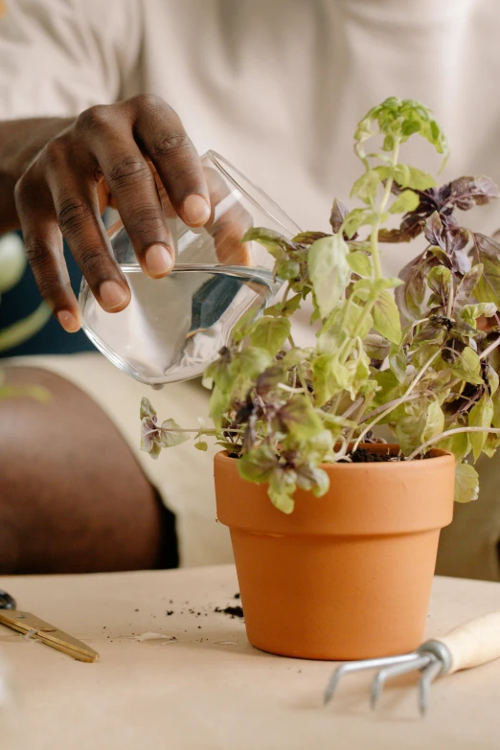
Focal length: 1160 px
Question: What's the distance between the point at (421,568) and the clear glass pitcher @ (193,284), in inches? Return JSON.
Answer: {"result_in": 9.8}

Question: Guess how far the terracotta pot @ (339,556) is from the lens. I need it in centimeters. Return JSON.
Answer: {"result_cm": 69.1}

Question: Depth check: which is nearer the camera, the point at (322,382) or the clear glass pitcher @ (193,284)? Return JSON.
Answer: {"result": "point at (322,382)"}

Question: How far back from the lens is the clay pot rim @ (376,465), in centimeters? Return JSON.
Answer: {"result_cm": 68.0}

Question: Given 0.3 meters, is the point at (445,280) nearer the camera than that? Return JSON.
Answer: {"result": false}

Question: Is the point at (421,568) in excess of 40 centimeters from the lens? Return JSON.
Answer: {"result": true}

